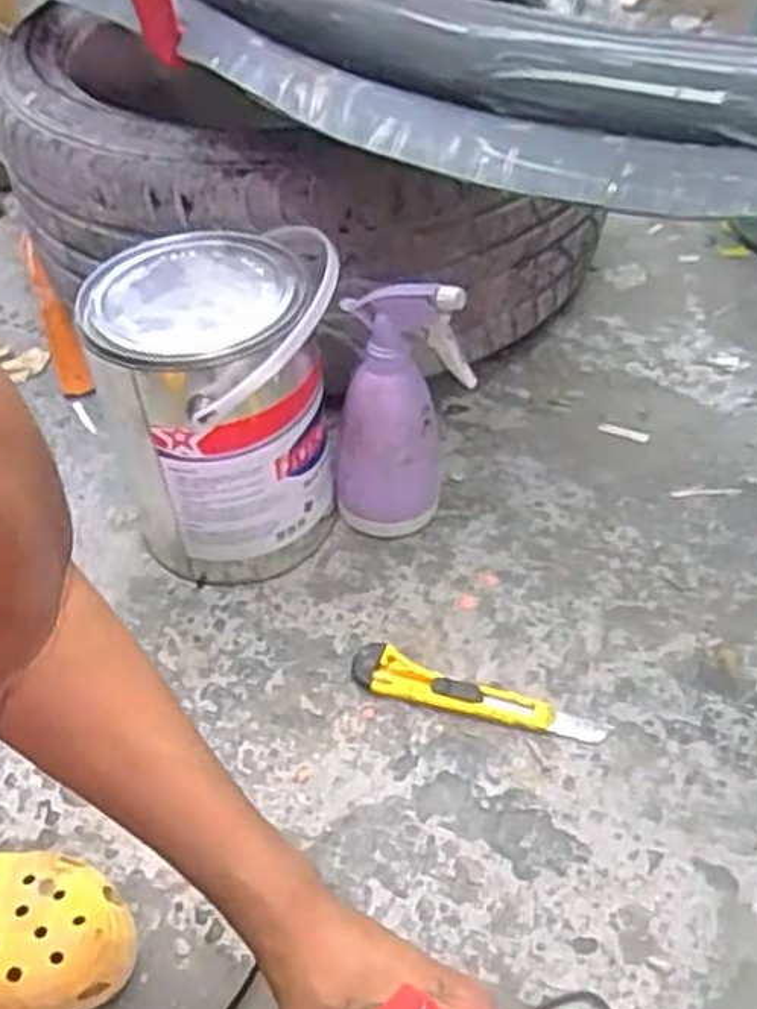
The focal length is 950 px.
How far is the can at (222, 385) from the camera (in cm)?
71.7
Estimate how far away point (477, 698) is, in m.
0.661
